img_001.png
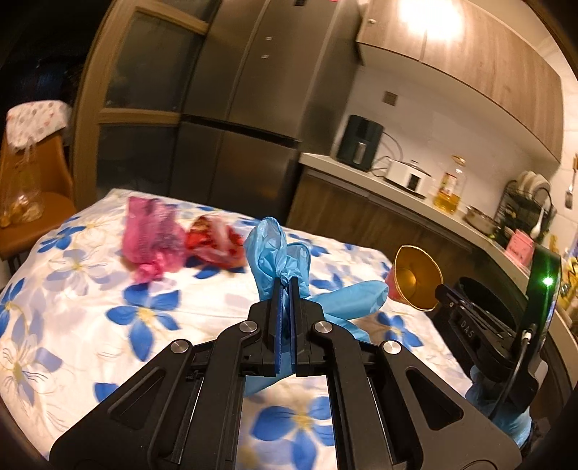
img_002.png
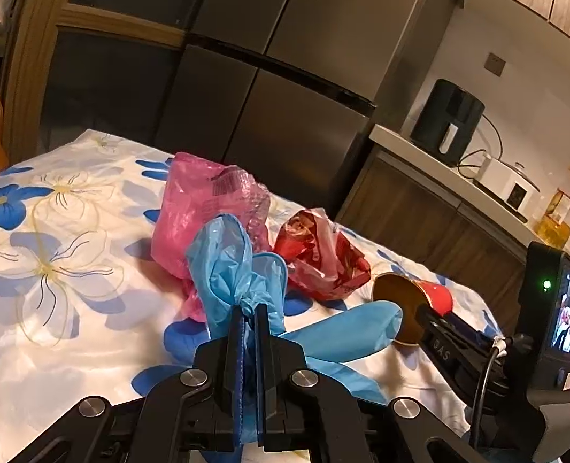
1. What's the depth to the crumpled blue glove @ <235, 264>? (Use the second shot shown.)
about 135mm
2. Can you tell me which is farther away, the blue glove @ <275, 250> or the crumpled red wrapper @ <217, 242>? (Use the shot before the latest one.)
the crumpled red wrapper
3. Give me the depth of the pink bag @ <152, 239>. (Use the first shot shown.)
about 237mm
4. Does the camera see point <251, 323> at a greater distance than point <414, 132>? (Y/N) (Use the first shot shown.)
N
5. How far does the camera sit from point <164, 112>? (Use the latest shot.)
about 1116mm
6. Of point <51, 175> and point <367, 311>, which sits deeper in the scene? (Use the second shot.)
point <51, 175>
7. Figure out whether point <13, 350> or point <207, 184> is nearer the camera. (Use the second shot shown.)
point <13, 350>
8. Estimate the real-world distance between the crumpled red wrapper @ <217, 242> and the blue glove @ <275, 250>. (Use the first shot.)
about 187mm
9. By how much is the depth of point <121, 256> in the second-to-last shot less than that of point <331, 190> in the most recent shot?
672mm
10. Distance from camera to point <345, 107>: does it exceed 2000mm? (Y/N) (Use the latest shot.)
N
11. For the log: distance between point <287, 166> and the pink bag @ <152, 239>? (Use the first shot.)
about 709mm
